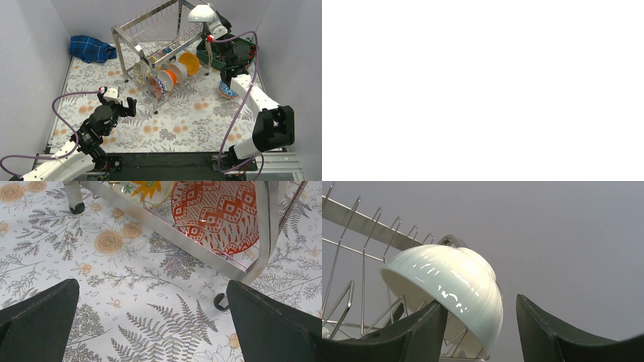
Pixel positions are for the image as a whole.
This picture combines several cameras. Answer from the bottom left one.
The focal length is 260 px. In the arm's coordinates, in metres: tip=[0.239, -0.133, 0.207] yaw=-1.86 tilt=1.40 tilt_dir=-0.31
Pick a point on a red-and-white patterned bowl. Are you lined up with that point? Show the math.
Red-and-white patterned bowl: at (215, 207)
Where the gripper would land if it went straight down: (135, 346)
Gap right in the picture ≈ 0.097 m
Gap up in the picture ≈ 0.165 m
Picture right, in the arm's axes = (cos(yaw), sin(yaw)) = (cos(-1.86), sin(-1.86)) = (-0.285, -0.958)
Picture up, in the arm's axes = (-sin(yaw), cos(yaw)) = (0.958, -0.285)
Move = gap right × picture right + gap up × picture up = 0.097 × (-0.285, -0.958) + 0.165 × (0.958, -0.285) = (0.130, -0.140) m
Target = tip + move = (0.239, -0.133) + (0.130, -0.140) = (0.369, -0.273) m
Length of the move = √(0.130² + (-0.140)²) = 0.191 m
Lined up (within 0.02 m)? 0.191 ≥ 0.02, so no
